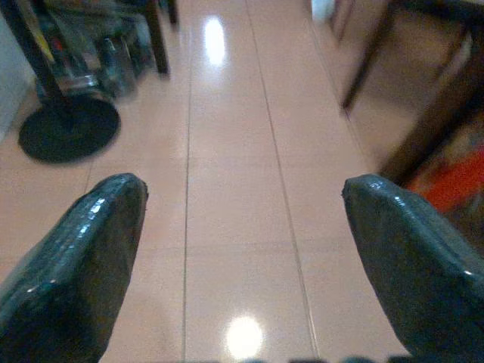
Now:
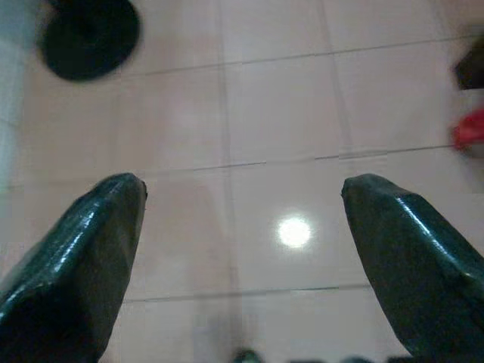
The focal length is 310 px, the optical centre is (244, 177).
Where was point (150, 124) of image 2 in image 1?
hidden
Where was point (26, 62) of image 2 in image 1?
[3, 142]
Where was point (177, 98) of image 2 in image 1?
hidden
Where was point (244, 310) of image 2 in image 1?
out of view
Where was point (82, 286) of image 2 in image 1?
on the gripper
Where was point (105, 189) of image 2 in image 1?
on the gripper
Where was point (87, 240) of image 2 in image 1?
on the gripper
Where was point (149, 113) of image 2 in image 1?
hidden
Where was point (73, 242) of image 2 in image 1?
on the gripper
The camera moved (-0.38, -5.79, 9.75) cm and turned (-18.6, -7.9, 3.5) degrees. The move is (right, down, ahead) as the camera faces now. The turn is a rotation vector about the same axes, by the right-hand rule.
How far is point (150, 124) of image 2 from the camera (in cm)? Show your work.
In image 1: hidden, so can't triangulate
Depth by eye ~ 86.1 cm
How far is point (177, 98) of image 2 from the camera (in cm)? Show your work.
In image 1: hidden, so can't triangulate
Depth by eye ~ 87.5 cm
